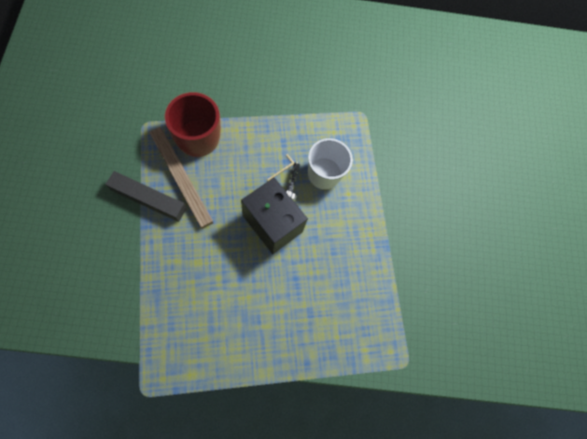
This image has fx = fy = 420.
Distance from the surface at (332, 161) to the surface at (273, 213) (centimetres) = 15
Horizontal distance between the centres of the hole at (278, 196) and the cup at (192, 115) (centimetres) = 17
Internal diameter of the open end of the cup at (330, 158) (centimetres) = 6
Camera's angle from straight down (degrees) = 18
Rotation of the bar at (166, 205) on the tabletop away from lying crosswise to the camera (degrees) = 24
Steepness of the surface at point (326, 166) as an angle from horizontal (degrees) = 0
